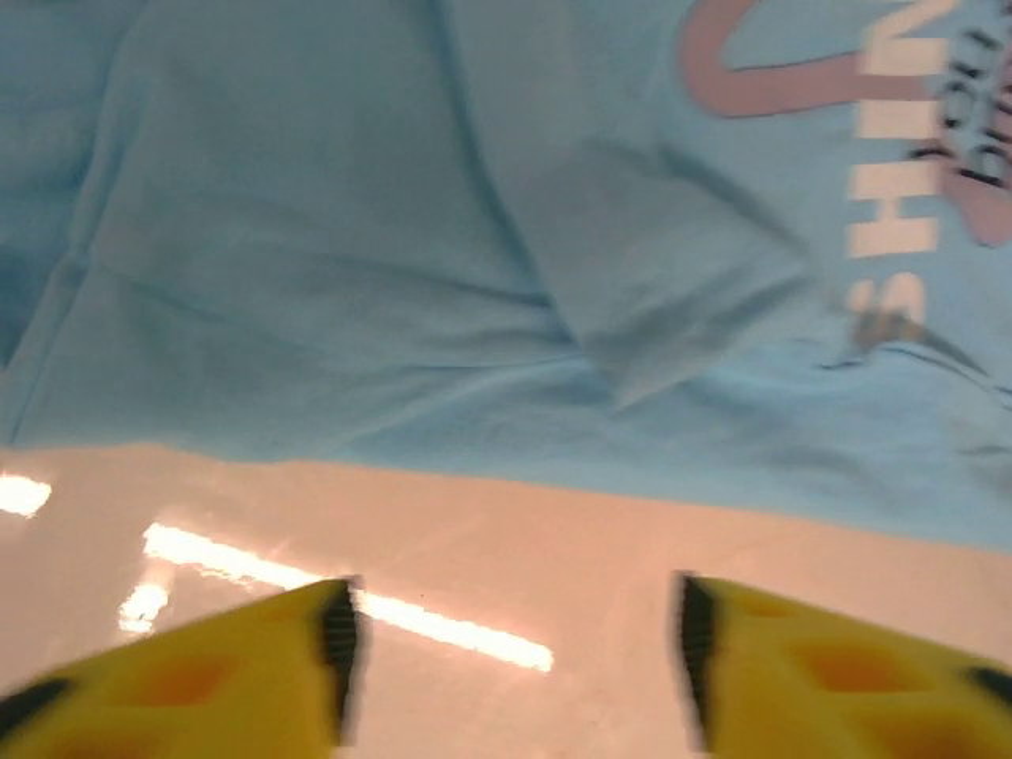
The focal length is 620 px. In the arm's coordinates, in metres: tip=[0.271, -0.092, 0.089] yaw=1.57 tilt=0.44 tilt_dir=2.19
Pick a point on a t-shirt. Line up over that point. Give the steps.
T-shirt: at (396, 237)
Going straight down, the gripper lands at: (419, 469)
Error right in the image ≈ -0.003 m
Error up in the image ≈ 0.057 m
Image right, in the arm's axes = (cos(yaw), sin(yaw)) = (cos(1.57), sin(1.57)) = (0.001, 1.000)
Image up, in the arm's axes = (-sin(yaw), cos(yaw)) = (-1.000, 0.001)
Move = error right × image right + error up × image up = -0.003 × (0.001, 1.000) + 0.057 × (-1.000, 0.001) = (-0.057, -0.003) m
Goal = tip + move = (0.271, -0.092) + (-0.057, -0.003) = (0.214, -0.095) m
Length of the move = √((-0.057)² + (-0.003)²) = 0.057 m
Lined up before the move (within 0.02 m)? 0.057 ≥ 0.02, so no
